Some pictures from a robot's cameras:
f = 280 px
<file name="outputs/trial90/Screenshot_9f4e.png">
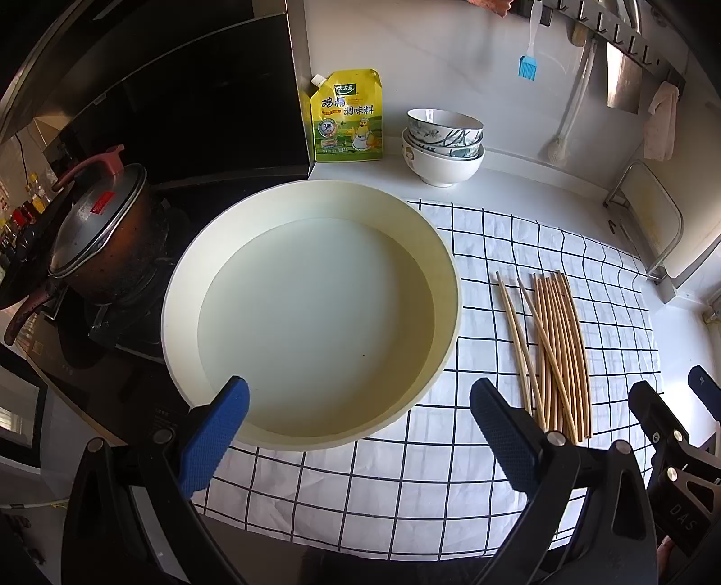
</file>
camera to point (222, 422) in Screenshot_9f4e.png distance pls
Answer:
about 8.2 cm
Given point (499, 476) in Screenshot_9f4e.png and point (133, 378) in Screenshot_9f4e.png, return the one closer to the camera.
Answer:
point (499, 476) in Screenshot_9f4e.png
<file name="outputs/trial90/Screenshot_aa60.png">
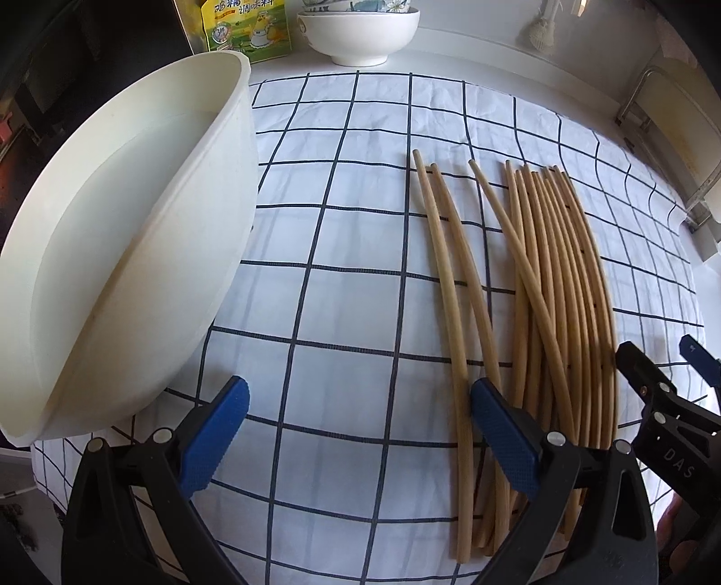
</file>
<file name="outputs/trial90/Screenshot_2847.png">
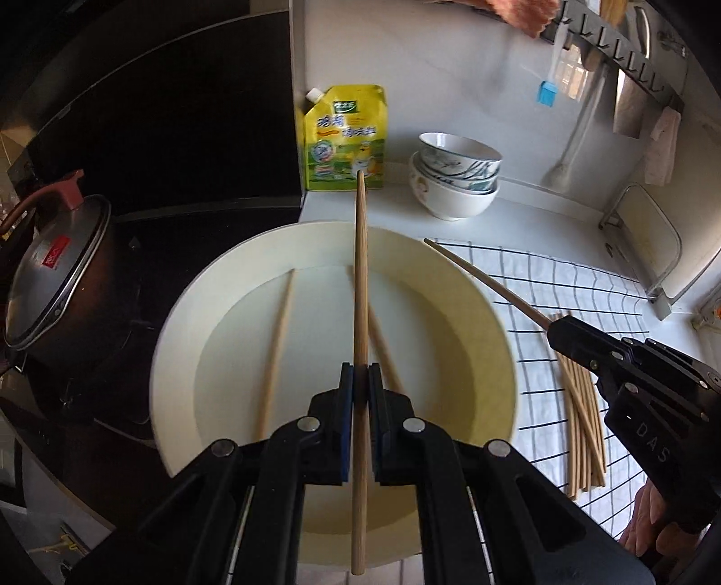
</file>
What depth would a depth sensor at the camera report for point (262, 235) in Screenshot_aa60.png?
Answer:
about 14.6 cm
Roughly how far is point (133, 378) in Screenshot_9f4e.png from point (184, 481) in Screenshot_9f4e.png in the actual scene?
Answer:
about 33.2 cm
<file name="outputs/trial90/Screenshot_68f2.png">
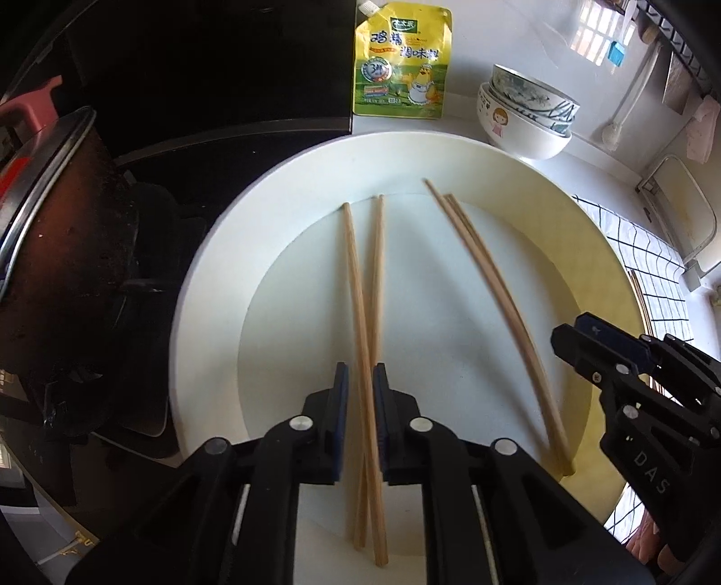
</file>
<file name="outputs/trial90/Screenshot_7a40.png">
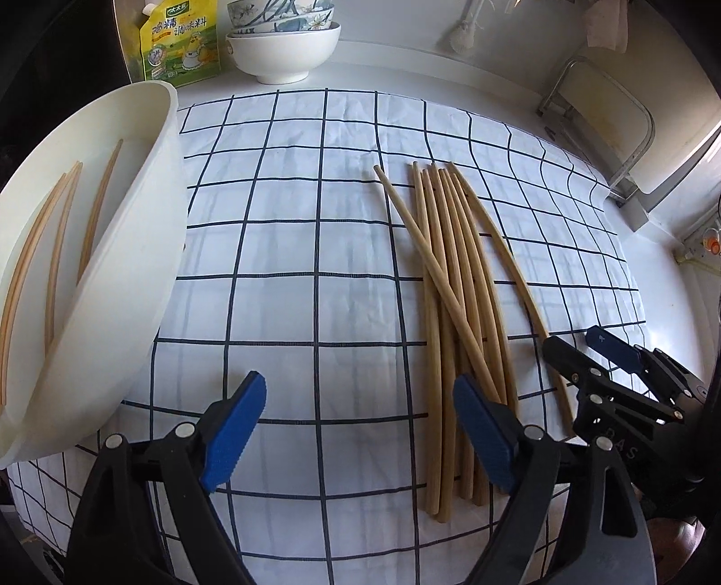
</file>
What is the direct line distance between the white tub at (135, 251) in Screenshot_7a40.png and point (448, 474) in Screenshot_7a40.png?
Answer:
about 17.5 cm
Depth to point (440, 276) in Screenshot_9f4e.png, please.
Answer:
about 26.8 cm
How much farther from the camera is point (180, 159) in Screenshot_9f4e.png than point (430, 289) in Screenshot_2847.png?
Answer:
14.4 cm
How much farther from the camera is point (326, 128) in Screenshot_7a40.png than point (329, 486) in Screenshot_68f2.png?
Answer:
7.7 cm
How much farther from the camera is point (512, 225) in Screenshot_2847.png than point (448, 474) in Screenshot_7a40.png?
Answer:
29.5 cm
